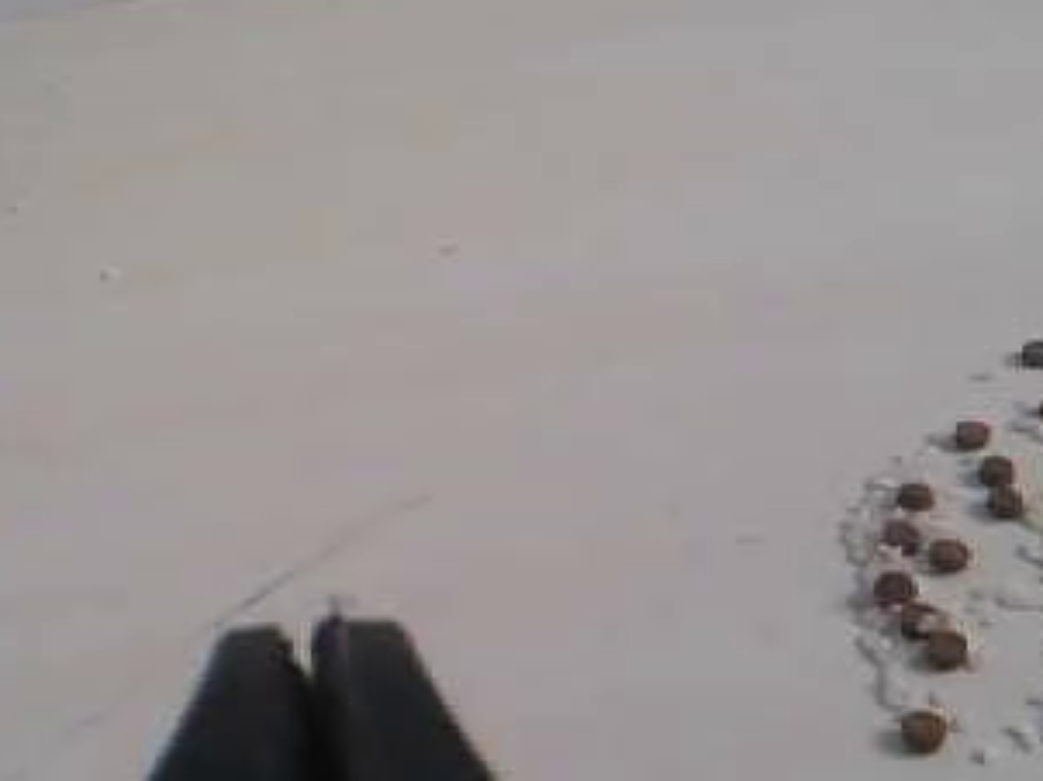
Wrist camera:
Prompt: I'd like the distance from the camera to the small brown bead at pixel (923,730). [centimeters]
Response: approx. 33.6 cm

